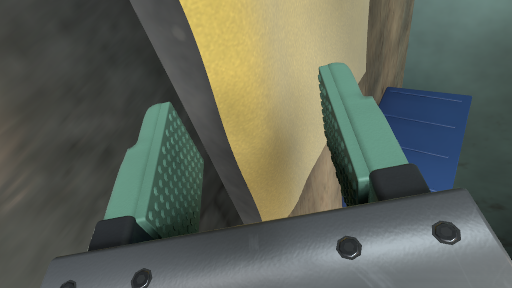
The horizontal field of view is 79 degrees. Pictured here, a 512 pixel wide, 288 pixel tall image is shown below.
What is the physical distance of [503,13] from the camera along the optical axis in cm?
56.7

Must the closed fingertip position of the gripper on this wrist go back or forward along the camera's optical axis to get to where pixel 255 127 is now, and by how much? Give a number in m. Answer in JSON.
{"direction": "forward", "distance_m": 0.059}

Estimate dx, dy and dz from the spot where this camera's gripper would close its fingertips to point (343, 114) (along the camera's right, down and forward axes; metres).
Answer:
(0.027, 0.001, -0.037)

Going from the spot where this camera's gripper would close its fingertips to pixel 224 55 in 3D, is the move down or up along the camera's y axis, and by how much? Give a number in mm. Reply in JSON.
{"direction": "up", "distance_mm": 33}

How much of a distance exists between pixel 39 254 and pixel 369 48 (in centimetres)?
44.5

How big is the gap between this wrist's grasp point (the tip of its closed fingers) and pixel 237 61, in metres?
0.043

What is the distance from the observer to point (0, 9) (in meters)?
0.267

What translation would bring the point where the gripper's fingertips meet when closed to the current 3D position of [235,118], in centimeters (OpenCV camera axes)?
(-1.1, -0.5, 5.0)

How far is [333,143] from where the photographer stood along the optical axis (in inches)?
4.33

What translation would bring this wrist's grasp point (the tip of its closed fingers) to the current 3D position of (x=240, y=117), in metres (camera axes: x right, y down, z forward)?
(-0.008, -0.005, 0.050)

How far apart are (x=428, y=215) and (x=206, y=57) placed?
0.120 metres

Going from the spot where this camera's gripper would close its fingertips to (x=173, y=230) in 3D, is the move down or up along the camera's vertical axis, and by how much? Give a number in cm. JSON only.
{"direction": "down", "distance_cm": 3.8}

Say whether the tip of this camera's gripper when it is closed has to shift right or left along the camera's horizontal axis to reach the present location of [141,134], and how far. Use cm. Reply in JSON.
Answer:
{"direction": "left", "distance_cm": 4.0}

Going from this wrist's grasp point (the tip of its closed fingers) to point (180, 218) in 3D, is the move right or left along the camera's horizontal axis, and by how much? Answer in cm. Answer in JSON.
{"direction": "left", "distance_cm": 2.5}

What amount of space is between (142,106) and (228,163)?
0.193 m

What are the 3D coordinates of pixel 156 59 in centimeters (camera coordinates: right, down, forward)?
(-13.3, -11.3, 41.8)

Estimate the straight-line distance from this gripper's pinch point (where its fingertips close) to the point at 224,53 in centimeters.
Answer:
4.3

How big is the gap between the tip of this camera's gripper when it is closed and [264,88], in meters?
0.054

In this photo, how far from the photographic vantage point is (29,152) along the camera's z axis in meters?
0.312

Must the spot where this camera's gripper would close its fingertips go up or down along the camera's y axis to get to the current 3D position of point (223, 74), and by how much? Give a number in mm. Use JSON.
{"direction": "up", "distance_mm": 25}
